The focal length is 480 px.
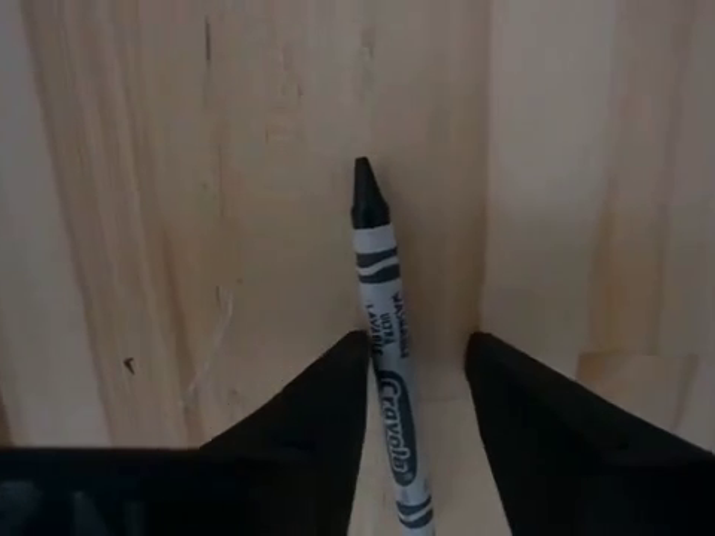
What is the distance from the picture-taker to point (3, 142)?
3.06 inches

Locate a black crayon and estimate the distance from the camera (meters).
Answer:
[377,283], 0.077 meters

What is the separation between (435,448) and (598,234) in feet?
0.160

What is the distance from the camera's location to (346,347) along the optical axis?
3.14 inches

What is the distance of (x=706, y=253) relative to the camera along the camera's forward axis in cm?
7.7

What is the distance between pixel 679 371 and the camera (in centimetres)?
8.0

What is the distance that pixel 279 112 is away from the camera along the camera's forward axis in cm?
7.3

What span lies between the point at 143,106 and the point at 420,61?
42mm

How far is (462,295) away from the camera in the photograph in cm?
8.0

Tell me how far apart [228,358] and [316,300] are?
0.020 m

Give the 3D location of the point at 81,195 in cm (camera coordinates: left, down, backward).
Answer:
(4.5, -1.2, -8.0)

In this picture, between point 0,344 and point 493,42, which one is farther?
point 0,344

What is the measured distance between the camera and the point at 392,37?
0.068 metres

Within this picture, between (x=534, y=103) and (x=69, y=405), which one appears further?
(x=69, y=405)

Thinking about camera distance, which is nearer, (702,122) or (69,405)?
(702,122)

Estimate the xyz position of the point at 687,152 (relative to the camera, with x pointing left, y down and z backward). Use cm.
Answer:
(-5.2, -1.8, -7.2)

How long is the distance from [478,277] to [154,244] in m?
0.054

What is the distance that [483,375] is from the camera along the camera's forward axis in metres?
0.082
